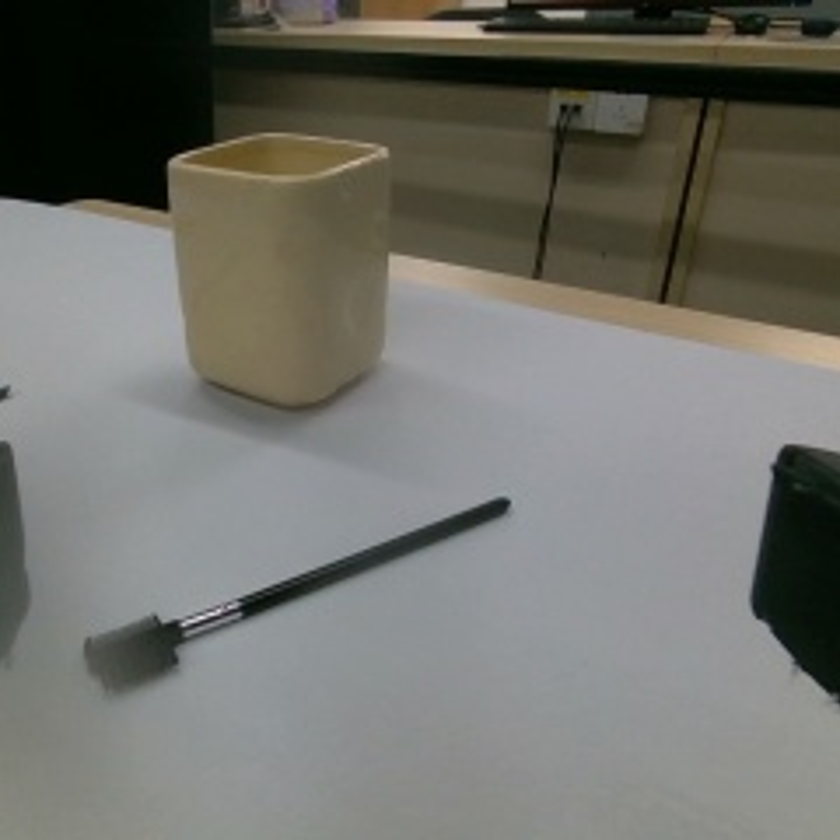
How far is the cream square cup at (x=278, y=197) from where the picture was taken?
Close to 11.9 inches.
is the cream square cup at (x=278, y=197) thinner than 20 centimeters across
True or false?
True.
